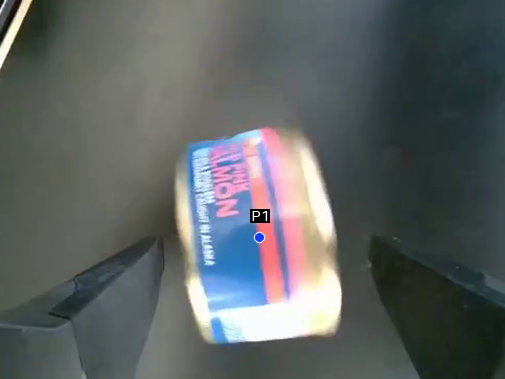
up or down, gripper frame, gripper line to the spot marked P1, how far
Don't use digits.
One centimetre up.
